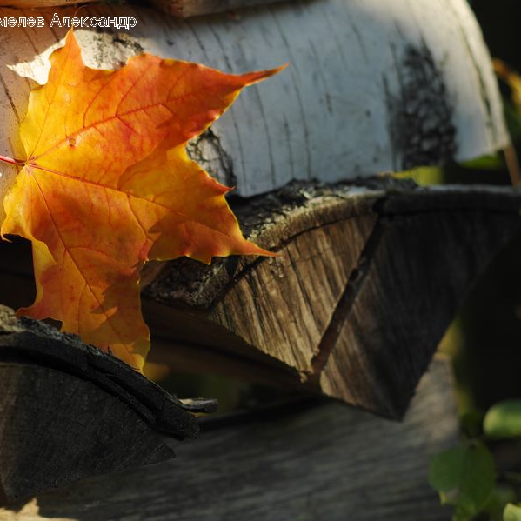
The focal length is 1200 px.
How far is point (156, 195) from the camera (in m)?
0.515
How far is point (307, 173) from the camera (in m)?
0.610
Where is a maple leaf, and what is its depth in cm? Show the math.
Location: (110, 186)
Opposite edges: (83, 336), (138, 57)
Apparent size = sqrt((138 - 83)^2 + (336 - 57)^2) = 284 px
Physical size: about 12.2 cm
Depth = focal length * physical size / apparent size = 1200 * 12.2 / 284 = 51.5 cm
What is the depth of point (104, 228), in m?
0.518
